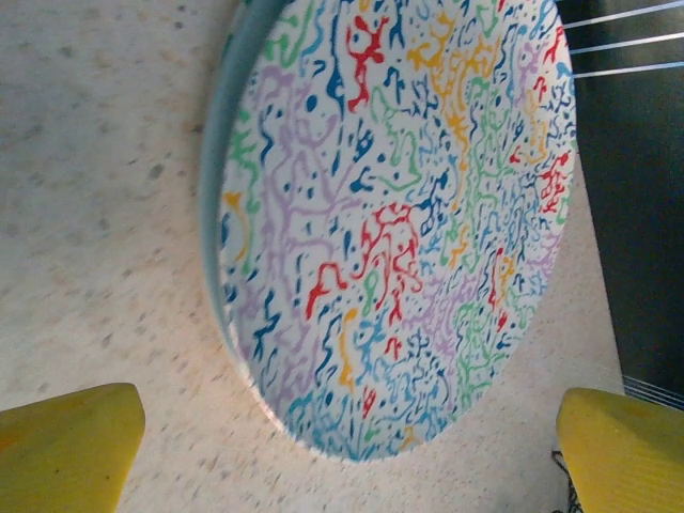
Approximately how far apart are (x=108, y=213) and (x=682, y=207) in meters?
0.391

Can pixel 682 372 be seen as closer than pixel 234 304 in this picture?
No

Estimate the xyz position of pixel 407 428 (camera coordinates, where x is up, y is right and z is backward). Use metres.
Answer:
(-0.094, 0.036, -0.226)

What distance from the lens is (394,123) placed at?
17.3 cm

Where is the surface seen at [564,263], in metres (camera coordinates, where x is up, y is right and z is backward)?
(-0.007, 0.198, -0.368)

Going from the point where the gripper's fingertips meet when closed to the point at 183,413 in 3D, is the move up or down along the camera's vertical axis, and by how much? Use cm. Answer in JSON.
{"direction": "down", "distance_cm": 2.6}

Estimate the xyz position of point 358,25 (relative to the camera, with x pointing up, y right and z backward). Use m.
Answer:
(0.083, 0.006, -0.149)

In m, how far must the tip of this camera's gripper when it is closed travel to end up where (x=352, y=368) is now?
0.100

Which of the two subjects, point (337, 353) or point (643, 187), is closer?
point (337, 353)

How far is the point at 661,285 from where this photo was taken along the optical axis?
0.405 metres

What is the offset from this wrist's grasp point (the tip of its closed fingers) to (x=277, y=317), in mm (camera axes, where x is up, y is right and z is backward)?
(11, -25, -61)

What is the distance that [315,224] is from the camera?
15.8 centimetres

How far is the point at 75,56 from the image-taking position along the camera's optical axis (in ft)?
0.369

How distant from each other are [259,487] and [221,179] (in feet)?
0.482

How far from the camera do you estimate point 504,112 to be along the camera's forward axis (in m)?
0.225

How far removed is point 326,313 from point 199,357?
0.171 feet

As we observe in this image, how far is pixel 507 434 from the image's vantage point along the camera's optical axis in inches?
14.50

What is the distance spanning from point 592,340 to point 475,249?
1.087ft

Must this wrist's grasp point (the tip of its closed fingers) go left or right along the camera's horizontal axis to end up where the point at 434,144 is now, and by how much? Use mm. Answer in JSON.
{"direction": "right", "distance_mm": 42}

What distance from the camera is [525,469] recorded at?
0.423m

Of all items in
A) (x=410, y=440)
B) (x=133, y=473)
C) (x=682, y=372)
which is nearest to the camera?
(x=133, y=473)

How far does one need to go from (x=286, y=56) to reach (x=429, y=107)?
77 millimetres

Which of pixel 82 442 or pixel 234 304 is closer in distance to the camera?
pixel 82 442

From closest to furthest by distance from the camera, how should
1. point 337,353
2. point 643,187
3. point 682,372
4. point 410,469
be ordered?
point 337,353 < point 410,469 < point 643,187 < point 682,372

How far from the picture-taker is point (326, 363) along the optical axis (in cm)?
17.9

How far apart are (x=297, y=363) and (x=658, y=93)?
0.930 ft

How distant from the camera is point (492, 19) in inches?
7.82
